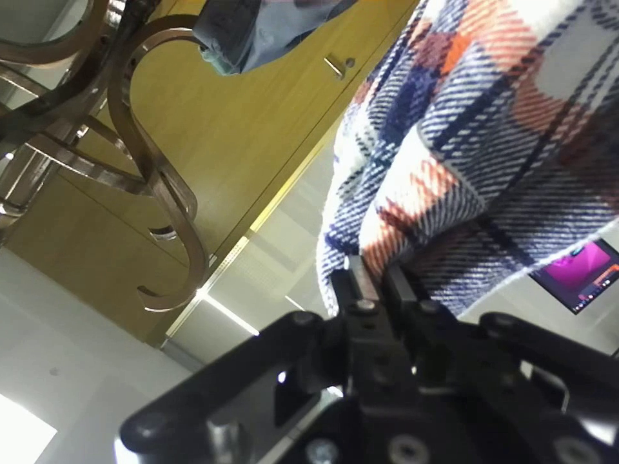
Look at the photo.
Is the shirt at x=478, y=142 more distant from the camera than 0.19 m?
nope

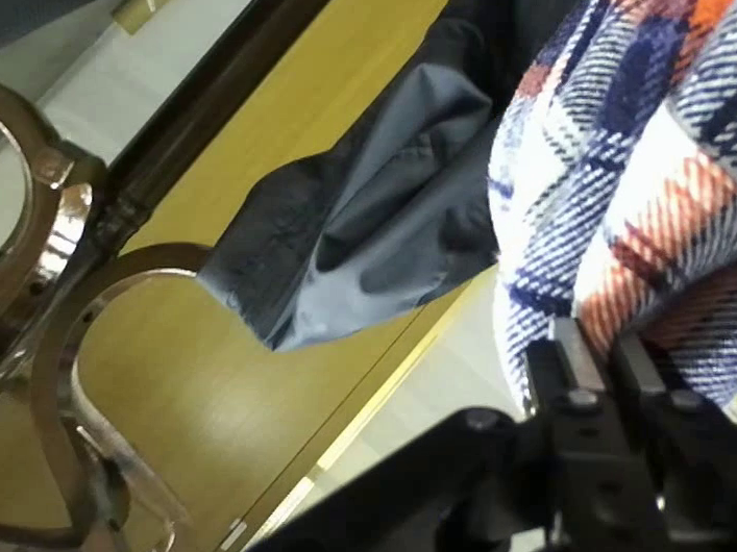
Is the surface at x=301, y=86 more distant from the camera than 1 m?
yep

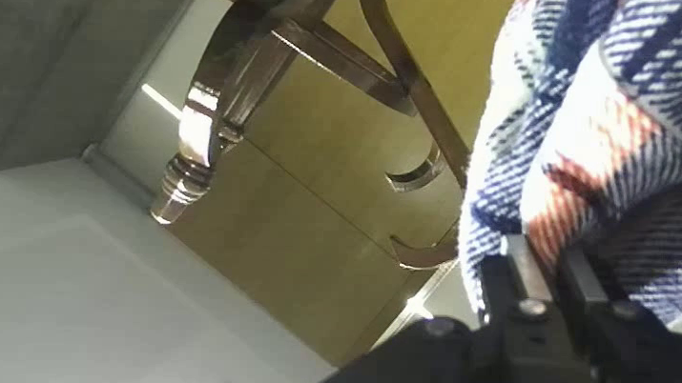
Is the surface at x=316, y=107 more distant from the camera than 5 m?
nope

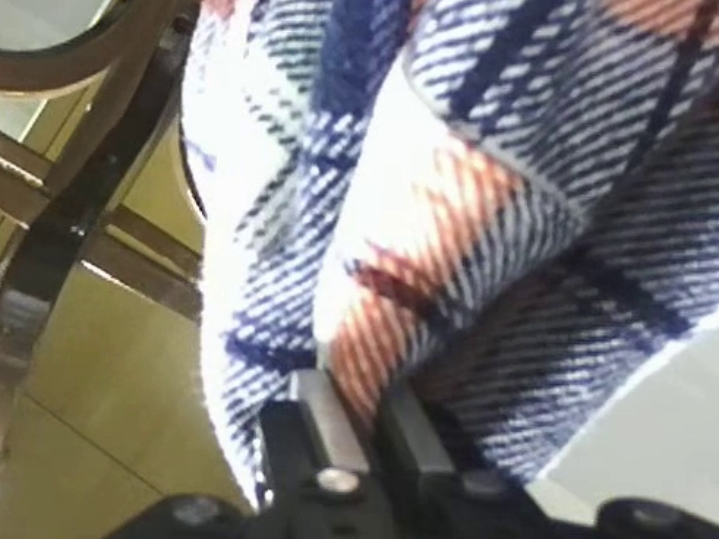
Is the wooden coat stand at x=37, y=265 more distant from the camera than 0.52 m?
nope

